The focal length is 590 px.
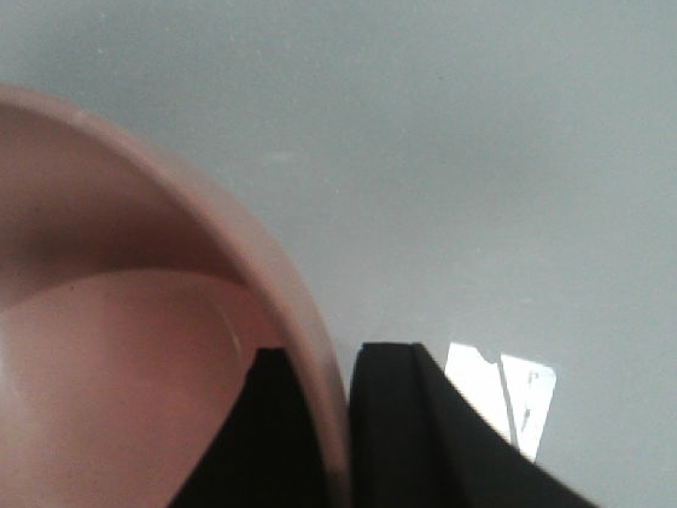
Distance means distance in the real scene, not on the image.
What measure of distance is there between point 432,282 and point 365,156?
0.05 meters

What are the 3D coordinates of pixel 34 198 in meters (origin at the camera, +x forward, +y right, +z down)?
(0.135, -0.069, -0.013)

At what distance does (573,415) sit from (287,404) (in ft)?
0.53

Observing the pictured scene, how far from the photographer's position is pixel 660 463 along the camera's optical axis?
219 mm

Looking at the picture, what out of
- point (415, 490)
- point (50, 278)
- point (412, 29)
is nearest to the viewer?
point (415, 490)

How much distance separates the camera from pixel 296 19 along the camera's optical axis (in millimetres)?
215

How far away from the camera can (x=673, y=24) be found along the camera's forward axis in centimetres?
20.3

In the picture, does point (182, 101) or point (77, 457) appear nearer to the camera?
point (77, 457)

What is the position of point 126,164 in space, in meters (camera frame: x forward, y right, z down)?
(0.128, -0.046, -0.019)

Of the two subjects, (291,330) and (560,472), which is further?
(560,472)

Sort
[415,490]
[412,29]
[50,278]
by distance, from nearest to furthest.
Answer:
[415,490] < [50,278] < [412,29]

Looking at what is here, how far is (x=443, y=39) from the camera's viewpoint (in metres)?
0.21

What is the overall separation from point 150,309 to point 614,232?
15.8 centimetres

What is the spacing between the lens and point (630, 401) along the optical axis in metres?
0.22

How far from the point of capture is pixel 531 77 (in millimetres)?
209

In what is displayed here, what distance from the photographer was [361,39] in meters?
0.21

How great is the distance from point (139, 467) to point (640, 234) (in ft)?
0.58

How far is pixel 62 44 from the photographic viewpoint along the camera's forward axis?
0.23 metres

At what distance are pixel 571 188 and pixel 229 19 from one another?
0.14 metres

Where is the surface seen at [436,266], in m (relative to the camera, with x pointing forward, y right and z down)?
(0.219, 0.036, 0.004)

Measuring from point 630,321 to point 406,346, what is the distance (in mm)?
136

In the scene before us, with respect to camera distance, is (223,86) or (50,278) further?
(223,86)

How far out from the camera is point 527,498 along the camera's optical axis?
6.9cm
